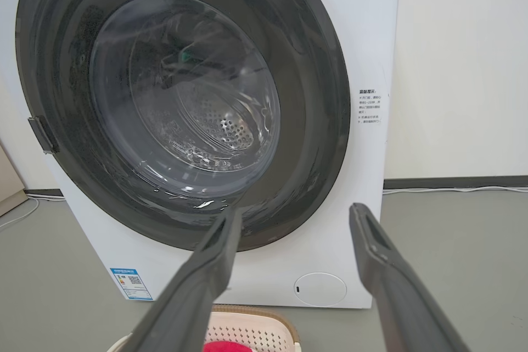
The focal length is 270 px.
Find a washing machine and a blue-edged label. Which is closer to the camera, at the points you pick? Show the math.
Washing machine: pixel (204, 74), depth ≈ 42.3 cm
Blue-edged label: pixel (127, 275), depth ≈ 64.6 cm
Comparison: 42.3 < 64.6
Closer to the camera: washing machine
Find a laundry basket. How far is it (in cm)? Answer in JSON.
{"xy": [256, 328], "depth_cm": 49.7}
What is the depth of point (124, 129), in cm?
46.7
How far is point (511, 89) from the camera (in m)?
0.867
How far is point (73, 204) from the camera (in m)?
0.548
